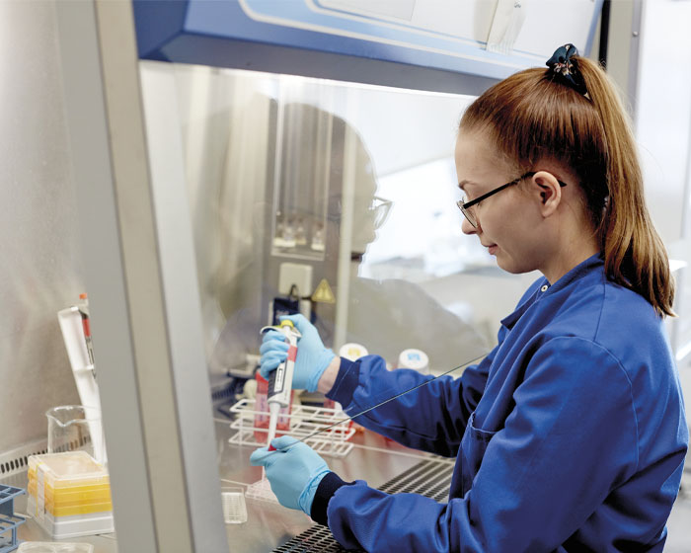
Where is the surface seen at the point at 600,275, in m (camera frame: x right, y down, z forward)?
(0.37, 0.00, 1.07)

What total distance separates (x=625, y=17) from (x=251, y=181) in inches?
38.9

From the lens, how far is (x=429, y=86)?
1.30 meters

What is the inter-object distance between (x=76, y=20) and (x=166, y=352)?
0.39 m

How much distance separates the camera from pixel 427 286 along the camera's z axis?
5.64 ft

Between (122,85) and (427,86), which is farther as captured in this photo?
(427,86)

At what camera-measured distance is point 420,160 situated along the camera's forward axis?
5.39 ft

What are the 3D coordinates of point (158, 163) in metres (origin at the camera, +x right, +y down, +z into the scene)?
(-0.21, -0.13, 0.83)

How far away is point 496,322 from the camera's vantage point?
6.11 feet

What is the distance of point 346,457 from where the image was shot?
1620 millimetres

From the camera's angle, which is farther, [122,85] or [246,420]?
[246,420]

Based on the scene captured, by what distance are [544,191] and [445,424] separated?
541mm

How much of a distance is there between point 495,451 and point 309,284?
75cm

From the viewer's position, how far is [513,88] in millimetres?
1081

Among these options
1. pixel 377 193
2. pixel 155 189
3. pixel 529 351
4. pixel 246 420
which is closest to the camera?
pixel 155 189

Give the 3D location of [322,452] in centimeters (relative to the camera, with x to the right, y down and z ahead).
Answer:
(-5, 38, 159)

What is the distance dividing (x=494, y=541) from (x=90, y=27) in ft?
2.57

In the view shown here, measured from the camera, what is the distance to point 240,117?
1301 mm

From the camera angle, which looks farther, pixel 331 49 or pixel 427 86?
pixel 427 86

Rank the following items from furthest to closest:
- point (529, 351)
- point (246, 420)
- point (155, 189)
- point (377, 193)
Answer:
point (377, 193), point (246, 420), point (529, 351), point (155, 189)

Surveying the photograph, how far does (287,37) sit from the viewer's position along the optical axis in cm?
88

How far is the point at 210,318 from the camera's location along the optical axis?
3.25 feet

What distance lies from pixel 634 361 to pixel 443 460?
85 cm
